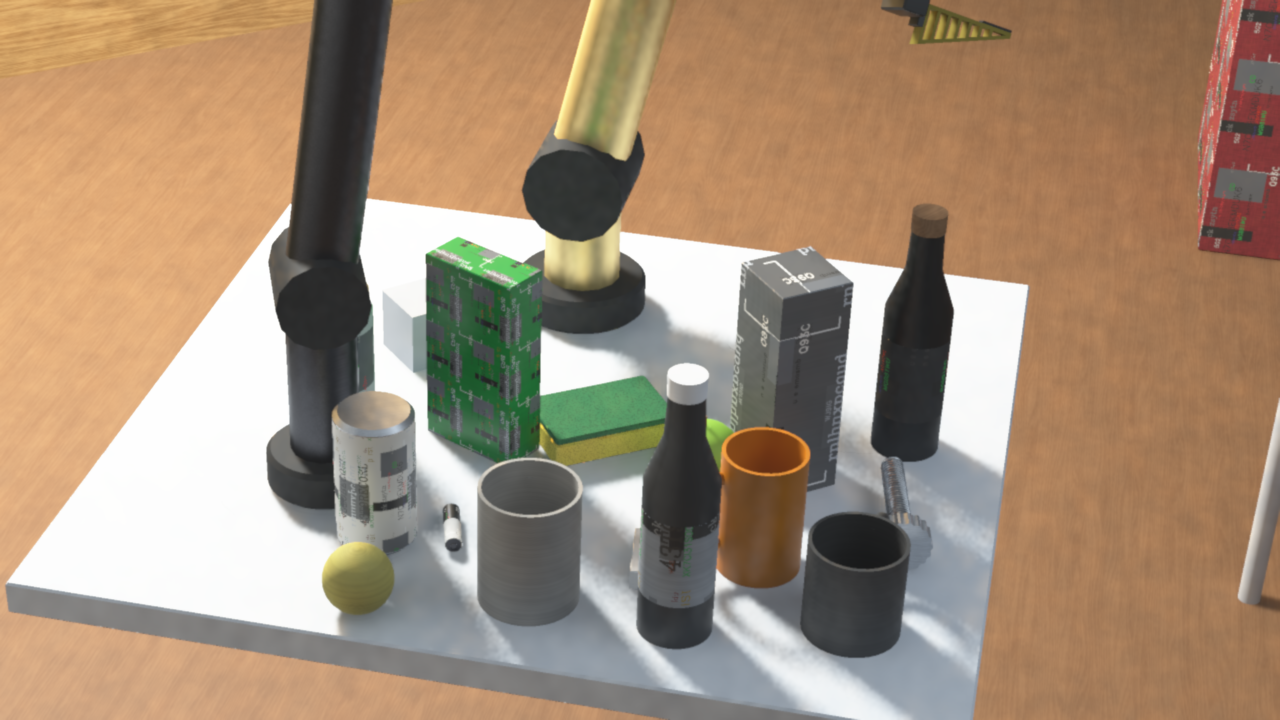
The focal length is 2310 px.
The depth at the bottle at (915, 346) is 1.96 m.
Judging by eye, the ball at (358, 578) is 1.77 m from the camera.
The camera sees point (874, 635) at a depth of 1.78 m.
The range from the camera to the box at (483, 350) is 1.95 m.
The distance from the camera to the sponge at (601, 420) is 2.01 m.
Looking through the camera, point (724, 386) is about 2.12 m away.
The box at (483, 350) lies at a distance from the sponge at (601, 420) of about 0.13 m.
